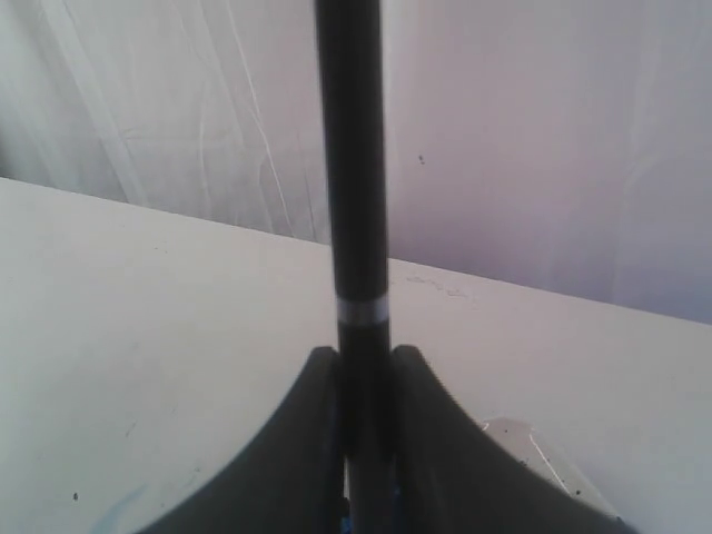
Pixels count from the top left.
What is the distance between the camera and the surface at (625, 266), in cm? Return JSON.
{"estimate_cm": 60.7}

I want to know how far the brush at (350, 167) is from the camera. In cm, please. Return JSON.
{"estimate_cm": 8.6}

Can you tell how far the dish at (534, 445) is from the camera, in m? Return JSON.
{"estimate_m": 0.413}

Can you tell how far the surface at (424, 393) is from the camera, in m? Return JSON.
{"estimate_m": 0.094}

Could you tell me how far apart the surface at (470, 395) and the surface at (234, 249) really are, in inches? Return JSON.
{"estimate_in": 15.2}

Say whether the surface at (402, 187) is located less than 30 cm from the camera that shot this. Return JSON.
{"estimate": false}

